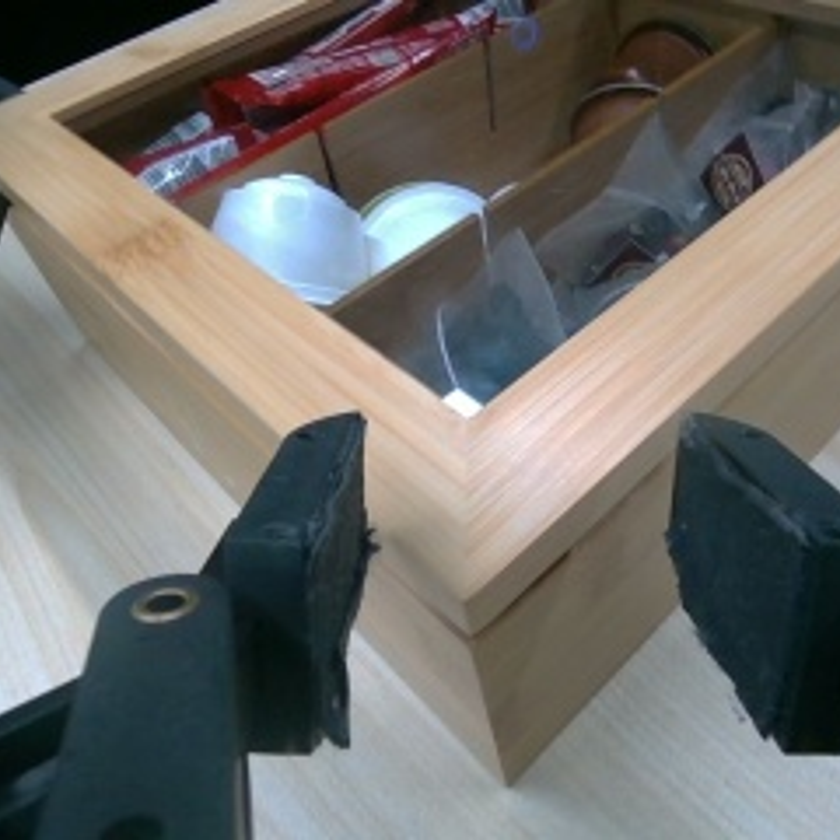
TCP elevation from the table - 3.6 inches
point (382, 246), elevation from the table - 2.3 inches
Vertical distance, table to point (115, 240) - 3.4 inches
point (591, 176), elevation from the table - 2.6 inches
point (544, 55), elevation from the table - 2.4 inches
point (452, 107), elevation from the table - 2.4 inches
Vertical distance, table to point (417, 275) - 2.8 inches
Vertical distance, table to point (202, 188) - 2.9 inches
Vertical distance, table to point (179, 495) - 0.0 inches
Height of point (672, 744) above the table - 0.0 inches
